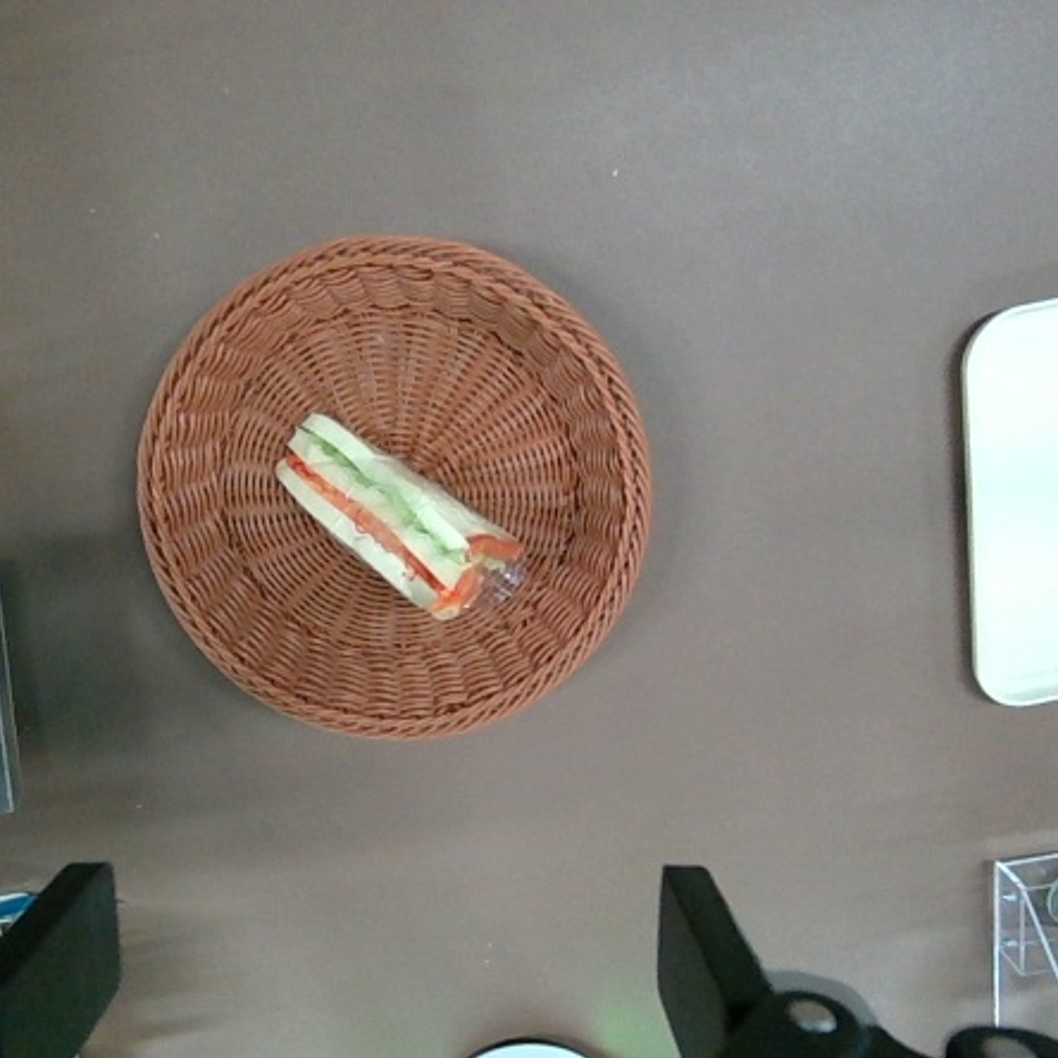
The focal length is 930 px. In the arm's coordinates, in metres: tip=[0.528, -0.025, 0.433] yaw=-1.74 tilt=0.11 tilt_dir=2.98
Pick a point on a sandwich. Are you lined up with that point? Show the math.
Sandwich: at (403, 515)
Where the gripper would land: (435, 509)
Gap right in the image: about -0.017 m
Gap up in the image: about -0.003 m
Image right, in the arm's axes = (cos(yaw), sin(yaw)) = (cos(-1.74), sin(-1.74)) = (-0.168, -0.986)
Image up, in the arm's axes = (-sin(yaw), cos(yaw)) = (0.986, -0.168)
Move = gap right * image right + gap up * image up = -0.017 * (-0.168, -0.986) + (-0.003) * (0.986, -0.168) = (0.000, 0.017) m
Goal = tip + move = (0.528, -0.025) + (0.000, 0.017) = (0.528, -0.008) m
Length of the move = sqrt(0.000^2 + 0.017^2) = 0.017 m
Lined up (within 0.02 m)? 0.017 < 0.02, so yes
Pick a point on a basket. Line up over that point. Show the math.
Basket: at (554, 358)
Where the gripper would land: (435, 509)
Gap right in the image: about 0.066 m
Gap up in the image: about 0.074 m
Image right, in the arm's axes = (cos(yaw), sin(yaw)) = (cos(-1.74), sin(-1.74)) = (-0.168, -0.986)
Image up, in the arm's axes = (-sin(yaw), cos(yaw)) = (0.986, -0.168)
Move = gap right * image right + gap up * image up = 0.066 * (-0.168, -0.986) + 0.074 * (0.986, -0.168) = (0.062, -0.078) m
Goal = tip + move = (0.528, -0.025) + (0.062, -0.078) = (0.590, -0.103) m
Length of the move = sqrt(0.062^2 + (-0.078)^2) = 0.100 m
Lined up to begin with (within 0.02 m)? 0.100 >= 0.02, so no
